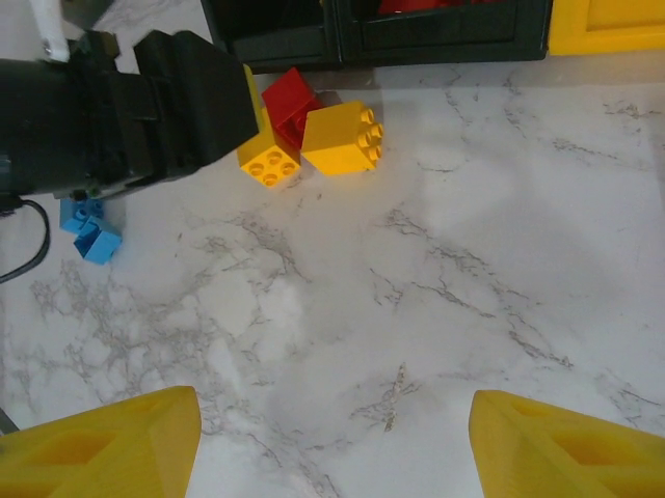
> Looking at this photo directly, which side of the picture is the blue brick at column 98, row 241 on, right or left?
Left.
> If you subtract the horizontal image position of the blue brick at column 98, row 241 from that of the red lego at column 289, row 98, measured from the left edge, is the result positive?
Yes.
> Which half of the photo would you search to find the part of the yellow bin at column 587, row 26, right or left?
Right.
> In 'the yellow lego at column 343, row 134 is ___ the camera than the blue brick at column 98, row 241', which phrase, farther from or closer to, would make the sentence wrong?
Farther from.
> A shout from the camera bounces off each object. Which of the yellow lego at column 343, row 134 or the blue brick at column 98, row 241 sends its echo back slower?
The blue brick.
